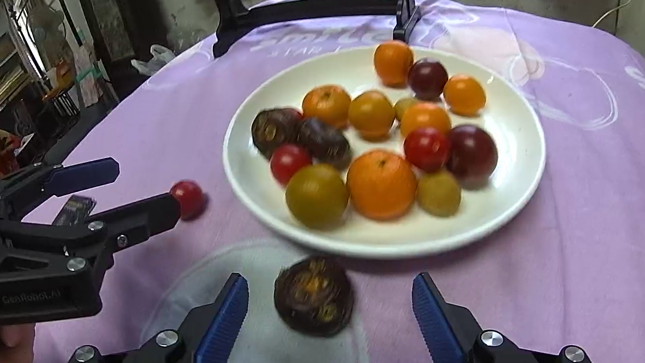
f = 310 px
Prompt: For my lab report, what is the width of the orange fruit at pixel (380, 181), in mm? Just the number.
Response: 41

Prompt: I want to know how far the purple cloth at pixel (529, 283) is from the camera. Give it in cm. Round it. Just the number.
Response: 15

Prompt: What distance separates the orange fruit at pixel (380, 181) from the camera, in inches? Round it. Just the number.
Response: 7

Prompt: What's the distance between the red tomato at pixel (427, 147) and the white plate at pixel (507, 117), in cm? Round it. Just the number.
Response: 11

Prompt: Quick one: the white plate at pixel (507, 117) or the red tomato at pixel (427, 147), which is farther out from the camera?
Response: white plate

